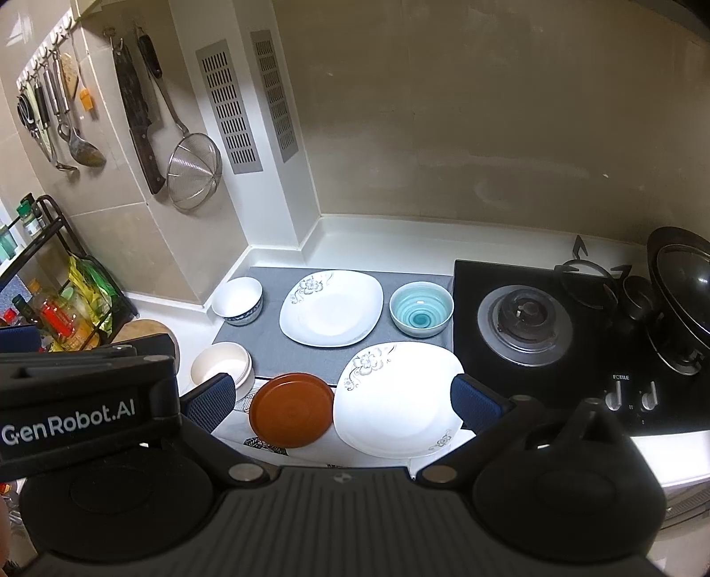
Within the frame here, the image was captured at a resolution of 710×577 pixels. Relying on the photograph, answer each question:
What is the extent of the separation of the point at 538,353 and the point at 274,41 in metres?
0.85

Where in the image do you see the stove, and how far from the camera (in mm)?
(621, 377), 468 mm

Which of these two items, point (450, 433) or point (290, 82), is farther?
point (290, 82)

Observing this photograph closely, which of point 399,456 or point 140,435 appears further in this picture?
point 399,456

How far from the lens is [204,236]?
27.21 inches

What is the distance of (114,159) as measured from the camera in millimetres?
454

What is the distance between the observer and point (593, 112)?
47.7cm

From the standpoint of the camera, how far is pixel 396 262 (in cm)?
80.0

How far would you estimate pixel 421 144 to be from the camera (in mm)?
686

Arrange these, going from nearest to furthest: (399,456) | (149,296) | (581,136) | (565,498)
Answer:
(565,498) → (399,456) → (581,136) → (149,296)

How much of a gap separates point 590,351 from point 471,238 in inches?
16.19

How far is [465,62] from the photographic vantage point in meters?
0.52

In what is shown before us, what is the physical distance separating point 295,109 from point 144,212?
1.372 ft

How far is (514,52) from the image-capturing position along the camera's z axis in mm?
463

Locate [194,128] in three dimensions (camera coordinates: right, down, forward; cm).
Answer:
(-32.5, -36.5, 58.7)

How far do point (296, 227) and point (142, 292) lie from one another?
0.46 meters

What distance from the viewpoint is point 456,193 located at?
0.75 metres

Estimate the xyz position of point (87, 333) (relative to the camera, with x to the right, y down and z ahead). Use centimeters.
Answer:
(-68.0, 8.9, 67.2)
